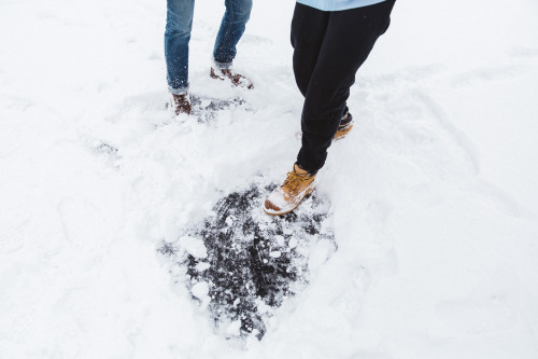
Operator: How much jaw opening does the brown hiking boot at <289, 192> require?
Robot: 0.10 meters.
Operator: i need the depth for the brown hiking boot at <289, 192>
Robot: 1.38 meters.
